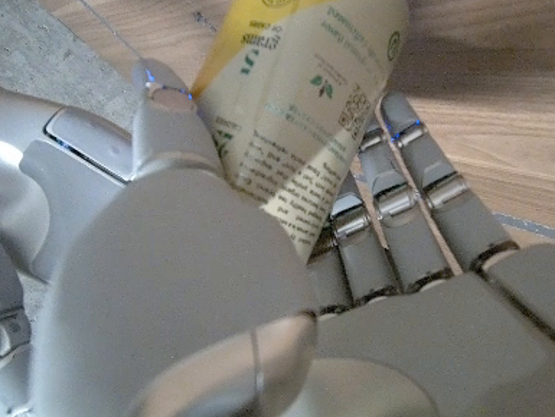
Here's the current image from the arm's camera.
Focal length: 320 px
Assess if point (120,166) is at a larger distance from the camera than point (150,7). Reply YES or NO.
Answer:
NO
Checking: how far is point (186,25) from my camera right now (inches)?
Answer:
13.6
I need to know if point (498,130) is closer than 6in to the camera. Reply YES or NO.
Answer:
NO
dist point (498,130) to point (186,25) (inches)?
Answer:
11.8
